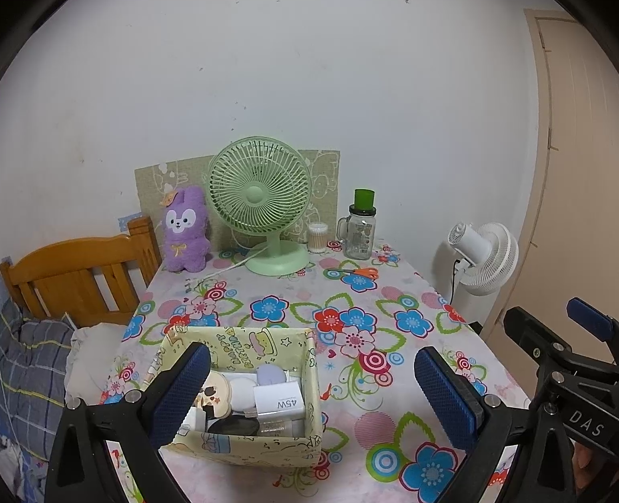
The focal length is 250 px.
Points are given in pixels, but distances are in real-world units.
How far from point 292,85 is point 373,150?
30.7cm

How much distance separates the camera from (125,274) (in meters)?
0.636

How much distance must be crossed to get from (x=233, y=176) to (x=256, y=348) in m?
0.323

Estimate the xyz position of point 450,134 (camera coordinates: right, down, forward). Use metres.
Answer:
(0.493, -0.429, 0.700)

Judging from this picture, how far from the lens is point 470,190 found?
2.684 feet

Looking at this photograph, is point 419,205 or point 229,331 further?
point 419,205

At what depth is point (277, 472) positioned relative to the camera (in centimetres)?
19.7

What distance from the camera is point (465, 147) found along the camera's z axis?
73.1cm

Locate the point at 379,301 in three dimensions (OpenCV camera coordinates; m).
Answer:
(0.150, 0.105, 0.504)

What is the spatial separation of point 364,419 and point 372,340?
15.6cm

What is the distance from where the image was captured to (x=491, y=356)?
1.109 ft

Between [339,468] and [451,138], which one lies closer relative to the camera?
[339,468]

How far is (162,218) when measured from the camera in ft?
1.928

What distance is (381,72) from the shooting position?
57.5 cm

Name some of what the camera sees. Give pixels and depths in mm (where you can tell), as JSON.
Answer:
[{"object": "green desk fan", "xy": [259, 203], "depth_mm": 471}, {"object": "purple plush rabbit", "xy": [186, 230], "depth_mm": 571}, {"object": "pale yellow patterned box", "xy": [245, 345], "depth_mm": 298}, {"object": "white floor fan", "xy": [481, 257], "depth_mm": 716}, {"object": "cotton swab jar", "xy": [316, 236], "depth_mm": 687}, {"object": "wooden bed headboard", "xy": [75, 270]}]

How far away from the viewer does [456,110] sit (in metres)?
0.659

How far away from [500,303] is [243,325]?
1415 mm
